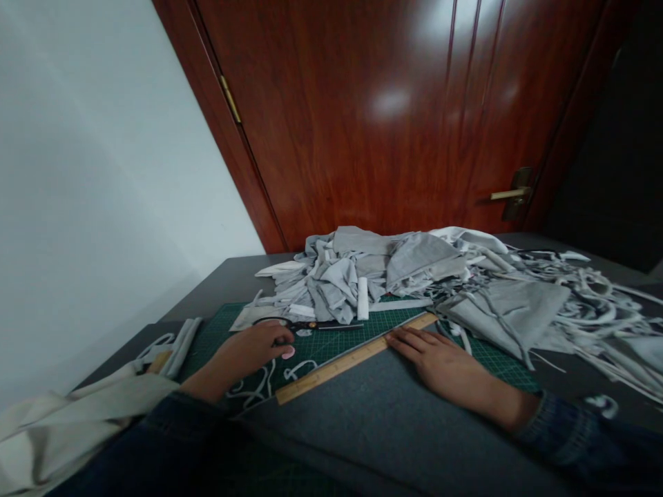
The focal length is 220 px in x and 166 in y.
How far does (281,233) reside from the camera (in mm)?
827

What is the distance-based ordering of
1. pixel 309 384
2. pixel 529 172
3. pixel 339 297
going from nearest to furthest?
pixel 309 384 → pixel 339 297 → pixel 529 172

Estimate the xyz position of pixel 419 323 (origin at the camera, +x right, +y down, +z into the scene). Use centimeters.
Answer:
(17.0, 19.2, 40.9)

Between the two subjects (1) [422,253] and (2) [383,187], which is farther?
(2) [383,187]

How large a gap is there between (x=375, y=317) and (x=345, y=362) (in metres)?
0.13

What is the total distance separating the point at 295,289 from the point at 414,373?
32.7cm

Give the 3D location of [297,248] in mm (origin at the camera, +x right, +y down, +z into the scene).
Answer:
(-133, -1, 876)

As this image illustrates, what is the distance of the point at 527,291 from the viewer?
0.40m

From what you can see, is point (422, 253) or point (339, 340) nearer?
point (339, 340)

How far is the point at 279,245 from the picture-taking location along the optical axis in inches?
33.69

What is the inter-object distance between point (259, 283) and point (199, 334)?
0.21m

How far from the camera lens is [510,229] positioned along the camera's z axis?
772 millimetres

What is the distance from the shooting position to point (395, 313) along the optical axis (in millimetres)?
453

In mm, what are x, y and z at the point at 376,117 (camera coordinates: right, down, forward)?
(127, -494, 613)

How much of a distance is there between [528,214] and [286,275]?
85.9 cm

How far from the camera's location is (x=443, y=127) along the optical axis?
2.030 feet

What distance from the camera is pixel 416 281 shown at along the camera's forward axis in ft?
1.60

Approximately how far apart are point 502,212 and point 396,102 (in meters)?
0.58

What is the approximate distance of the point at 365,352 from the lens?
0.37 meters

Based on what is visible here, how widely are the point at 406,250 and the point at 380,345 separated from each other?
0.931ft

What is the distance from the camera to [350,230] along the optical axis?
687mm

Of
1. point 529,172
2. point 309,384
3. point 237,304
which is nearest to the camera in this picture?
point 309,384

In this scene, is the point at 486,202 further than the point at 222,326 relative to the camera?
Yes
